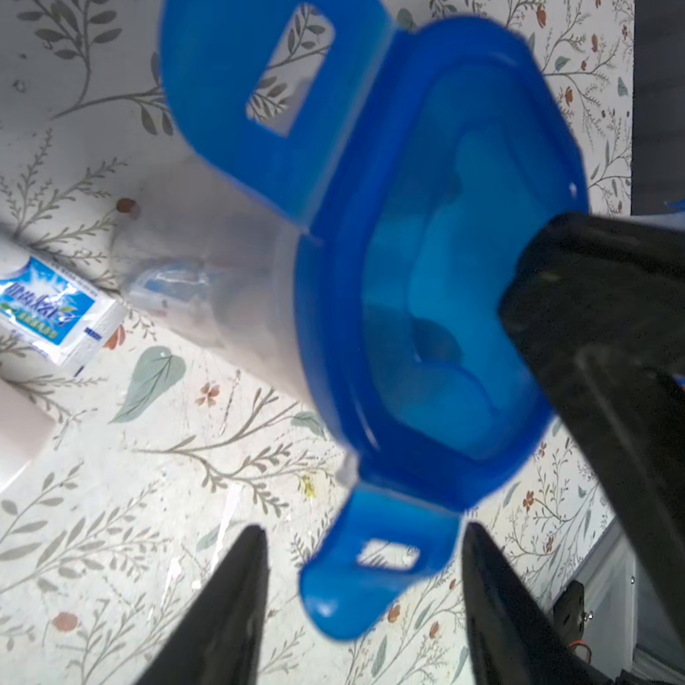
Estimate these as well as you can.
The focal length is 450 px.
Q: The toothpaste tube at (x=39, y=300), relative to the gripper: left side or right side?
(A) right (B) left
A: (B) left
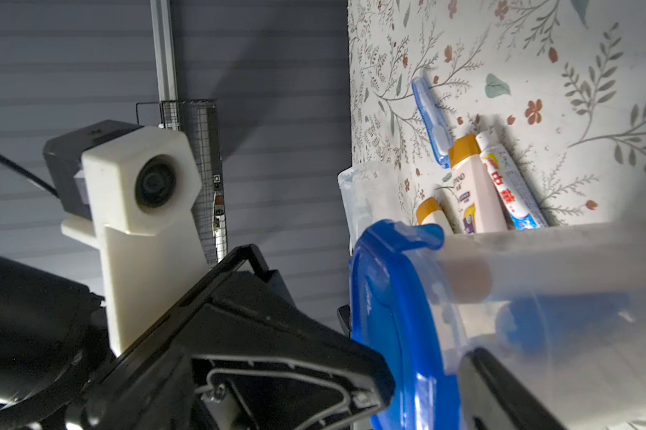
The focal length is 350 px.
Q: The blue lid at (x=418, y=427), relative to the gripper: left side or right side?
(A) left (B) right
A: (B) right
